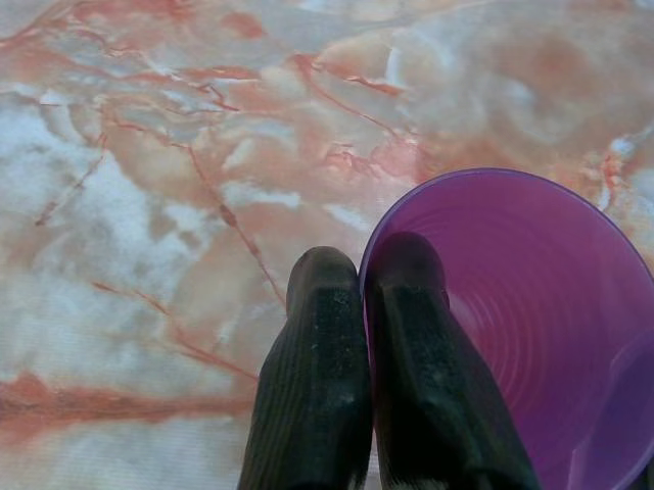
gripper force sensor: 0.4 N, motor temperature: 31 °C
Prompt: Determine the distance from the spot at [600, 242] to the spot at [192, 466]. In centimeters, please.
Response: 14.3

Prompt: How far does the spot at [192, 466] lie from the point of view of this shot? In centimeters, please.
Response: 14.4

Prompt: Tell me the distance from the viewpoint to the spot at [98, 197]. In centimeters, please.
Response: 18.8

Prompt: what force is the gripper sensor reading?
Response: 0.4 N

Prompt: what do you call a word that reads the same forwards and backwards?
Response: a palindrome

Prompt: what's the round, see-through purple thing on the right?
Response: a plastic cup

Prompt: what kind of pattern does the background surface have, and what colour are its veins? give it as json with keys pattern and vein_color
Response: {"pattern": "marbled", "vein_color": "reddish orange"}

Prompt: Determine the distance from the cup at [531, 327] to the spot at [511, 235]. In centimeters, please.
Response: 2.9

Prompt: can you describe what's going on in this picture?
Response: a gripper with two dark fingers is reaching in from the bottom, with one finger inside a purple plastic cup and the other just outside it. the surface behind is covered in a marble-like pattern of white, grey and orange.

